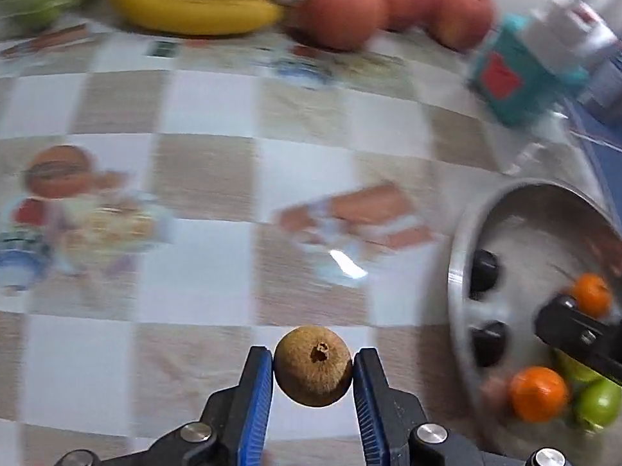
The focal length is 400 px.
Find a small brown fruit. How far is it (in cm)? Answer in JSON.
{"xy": [310, 359], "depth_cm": 11.2}
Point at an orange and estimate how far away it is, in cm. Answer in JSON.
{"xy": [538, 395], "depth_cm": 19.9}
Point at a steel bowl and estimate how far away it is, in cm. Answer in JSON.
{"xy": [545, 232], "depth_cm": 28.2}
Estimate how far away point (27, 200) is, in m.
0.20
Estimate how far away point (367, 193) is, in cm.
25.6
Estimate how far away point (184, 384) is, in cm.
18.8
